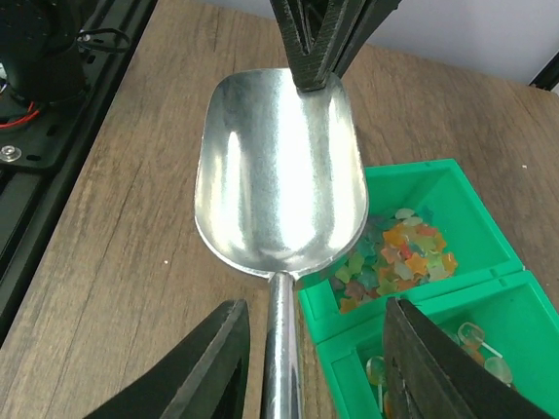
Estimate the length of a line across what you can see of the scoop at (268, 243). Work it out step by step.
Physical size ≈ 4.8 cm
Edge pixels: (205, 243), (354, 243)
Apparent size = 354 - 205 = 149 px
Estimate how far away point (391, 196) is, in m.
0.375
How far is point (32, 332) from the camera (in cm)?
26.2
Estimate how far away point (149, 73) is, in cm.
44.4
